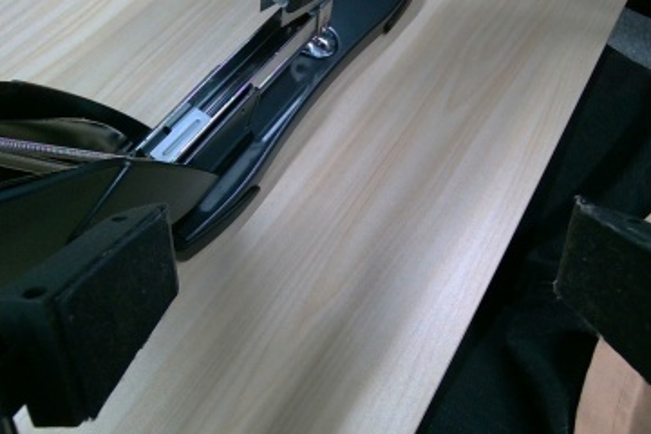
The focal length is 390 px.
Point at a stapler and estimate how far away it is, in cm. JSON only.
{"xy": [91, 188], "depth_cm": 10.4}
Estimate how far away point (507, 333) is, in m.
0.223
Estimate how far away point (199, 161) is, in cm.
16.4
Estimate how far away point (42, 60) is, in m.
0.212
